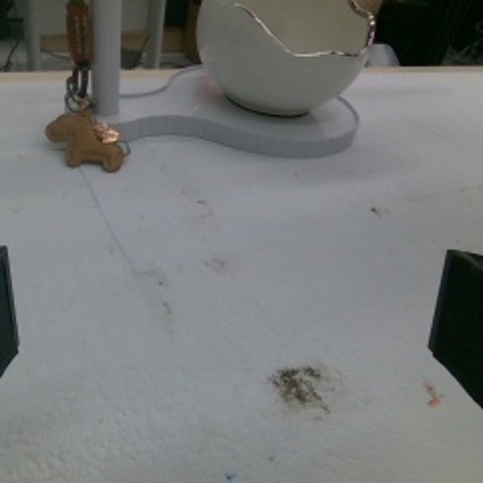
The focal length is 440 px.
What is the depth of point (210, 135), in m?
0.33
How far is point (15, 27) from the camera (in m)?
2.29
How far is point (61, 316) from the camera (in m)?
0.18
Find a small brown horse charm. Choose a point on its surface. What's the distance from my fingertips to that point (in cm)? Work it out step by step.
Where the fingertips would meet: pixel (216, 270), depth ≈ 11.4 cm
Small brown horse charm: pixel (91, 139), depth ≈ 28.6 cm
Ahead = object depth - fingertip depth = 28.6 - 11.4 = 17.2 cm
Right of the fingertips ≈ -6.7 cm
Down from the fingertips ≈ -7.4 cm
Straight-line distance = √(ahead² + right² + down²) = √(17.2² + (-6.7)² + (-7.4)²) = 19.9 cm
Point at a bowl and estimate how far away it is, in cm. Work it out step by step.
Location: (272, 59)
Edge pixels: (202, 58), (365, 58)
Apparent size = 365 - 202 = 163 px
Actual size ≈ 12.0 cm
Depth = focal length · actual size / apparent size = 440 · 12.0 / 163 = 32.4 cm
